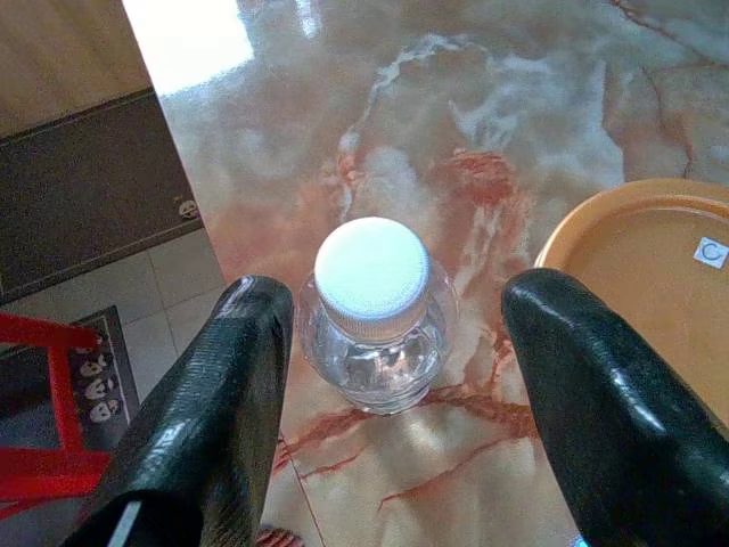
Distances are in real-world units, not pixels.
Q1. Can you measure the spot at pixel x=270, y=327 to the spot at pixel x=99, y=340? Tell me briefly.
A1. Roughly 1114mm in a straight line.

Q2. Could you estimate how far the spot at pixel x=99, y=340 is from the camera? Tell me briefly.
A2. Roughly 1021mm from the viewpoint.

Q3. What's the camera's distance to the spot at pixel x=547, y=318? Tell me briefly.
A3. About 83mm from the camera.

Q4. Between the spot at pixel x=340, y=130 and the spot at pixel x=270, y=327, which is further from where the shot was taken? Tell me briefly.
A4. The spot at pixel x=340, y=130, by depth.

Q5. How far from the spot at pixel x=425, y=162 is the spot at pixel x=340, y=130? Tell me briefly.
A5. Around 59mm.

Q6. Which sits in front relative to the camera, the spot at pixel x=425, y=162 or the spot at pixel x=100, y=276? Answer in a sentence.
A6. The spot at pixel x=425, y=162 is in front.

